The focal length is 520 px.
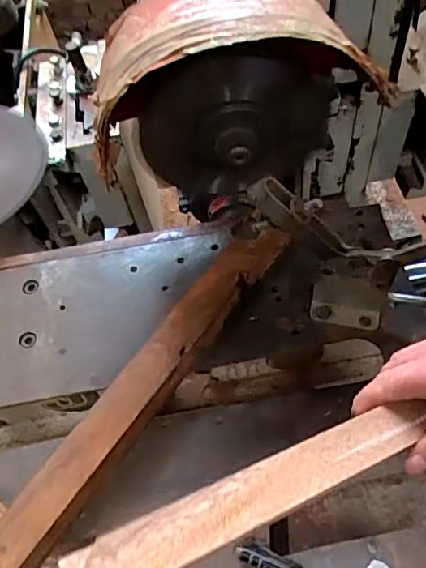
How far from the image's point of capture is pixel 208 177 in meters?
0.537

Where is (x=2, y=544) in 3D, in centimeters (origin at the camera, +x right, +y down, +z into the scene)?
(-16.0, 19.9, 42.1)

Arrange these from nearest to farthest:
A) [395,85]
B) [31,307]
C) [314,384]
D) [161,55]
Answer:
[161,55], [31,307], [395,85], [314,384]

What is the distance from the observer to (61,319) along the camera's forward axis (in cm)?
56.5

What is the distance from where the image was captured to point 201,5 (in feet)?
1.328

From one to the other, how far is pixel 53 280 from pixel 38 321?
0.164 feet

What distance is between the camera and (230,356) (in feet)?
1.731

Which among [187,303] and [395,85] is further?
[395,85]

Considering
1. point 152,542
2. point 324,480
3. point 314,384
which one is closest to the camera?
point 152,542

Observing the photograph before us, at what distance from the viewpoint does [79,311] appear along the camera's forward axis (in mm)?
566

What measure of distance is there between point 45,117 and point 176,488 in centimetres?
52.4

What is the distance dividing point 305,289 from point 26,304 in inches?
11.98

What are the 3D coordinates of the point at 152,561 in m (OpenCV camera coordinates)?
(-0.029, 0.135, 0.266)

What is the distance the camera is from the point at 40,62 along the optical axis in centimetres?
78.4

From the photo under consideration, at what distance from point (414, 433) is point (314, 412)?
0.526ft

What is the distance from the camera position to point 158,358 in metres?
0.486

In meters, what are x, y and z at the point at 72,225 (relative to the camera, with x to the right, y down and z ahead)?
(-0.211, -0.089, 0.788)

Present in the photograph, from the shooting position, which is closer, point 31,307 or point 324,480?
point 324,480

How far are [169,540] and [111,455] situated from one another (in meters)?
0.202

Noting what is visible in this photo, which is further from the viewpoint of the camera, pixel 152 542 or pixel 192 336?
pixel 192 336

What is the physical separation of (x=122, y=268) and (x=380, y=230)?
0.301 metres

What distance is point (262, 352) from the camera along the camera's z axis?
1.735 ft

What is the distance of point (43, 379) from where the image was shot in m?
0.532
